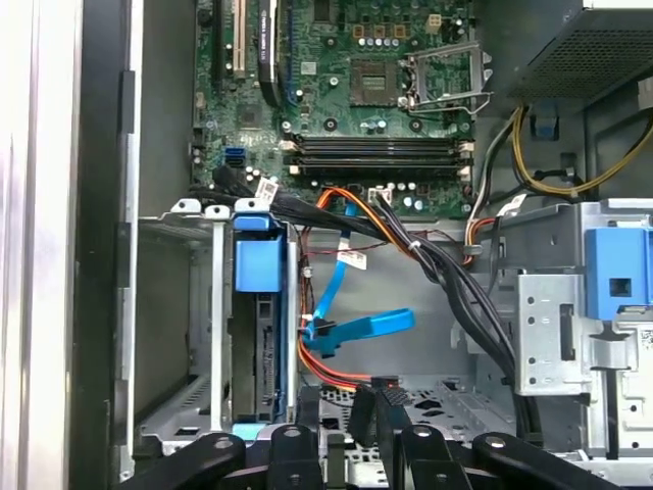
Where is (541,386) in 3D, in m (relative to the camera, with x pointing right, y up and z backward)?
(0.109, -0.069, -0.201)

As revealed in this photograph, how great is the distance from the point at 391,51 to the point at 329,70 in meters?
0.06

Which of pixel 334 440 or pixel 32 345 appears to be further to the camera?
pixel 32 345

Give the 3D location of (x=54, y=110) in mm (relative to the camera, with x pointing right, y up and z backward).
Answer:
(-252, 130, -374)

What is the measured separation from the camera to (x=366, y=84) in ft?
1.16

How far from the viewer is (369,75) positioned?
1.163 feet

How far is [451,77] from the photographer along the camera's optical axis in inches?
14.03

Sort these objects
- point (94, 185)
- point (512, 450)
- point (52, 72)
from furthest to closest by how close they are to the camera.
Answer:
point (52, 72)
point (94, 185)
point (512, 450)

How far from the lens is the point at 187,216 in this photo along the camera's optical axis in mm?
221

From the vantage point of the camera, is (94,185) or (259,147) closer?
(94,185)

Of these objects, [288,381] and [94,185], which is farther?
[288,381]

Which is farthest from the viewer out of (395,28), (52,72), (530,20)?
(52,72)

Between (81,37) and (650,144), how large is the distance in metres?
0.36

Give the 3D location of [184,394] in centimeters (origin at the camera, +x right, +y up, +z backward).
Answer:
(-9.5, -9.9, -27.5)

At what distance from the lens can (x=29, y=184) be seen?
14.57 inches

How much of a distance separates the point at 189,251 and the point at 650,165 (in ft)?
1.20

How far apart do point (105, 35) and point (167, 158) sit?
99mm

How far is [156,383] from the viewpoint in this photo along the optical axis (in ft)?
0.89

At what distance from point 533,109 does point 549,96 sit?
2.6 centimetres

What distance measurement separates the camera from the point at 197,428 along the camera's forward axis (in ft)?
0.72

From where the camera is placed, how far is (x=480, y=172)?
358mm

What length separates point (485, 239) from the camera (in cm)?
32.0

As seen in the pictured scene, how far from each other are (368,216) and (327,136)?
0.10m
